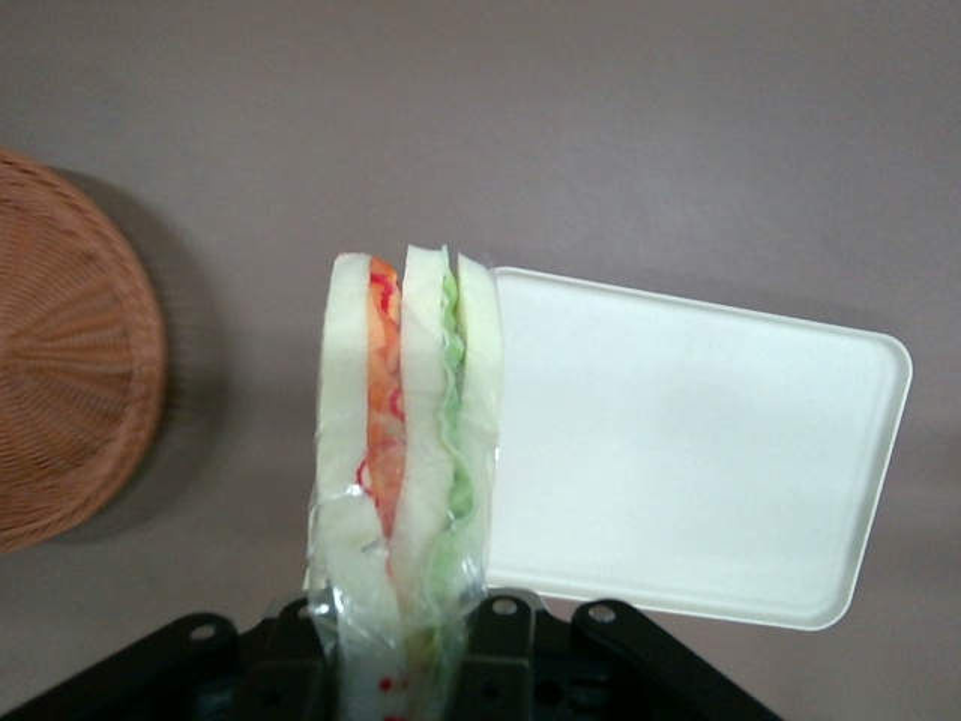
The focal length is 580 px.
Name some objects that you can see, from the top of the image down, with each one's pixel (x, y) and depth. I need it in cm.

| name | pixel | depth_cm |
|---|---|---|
| brown wicker basket | [83, 350] | 44.2 |
| white rectangular tray | [658, 452] | 48.6 |

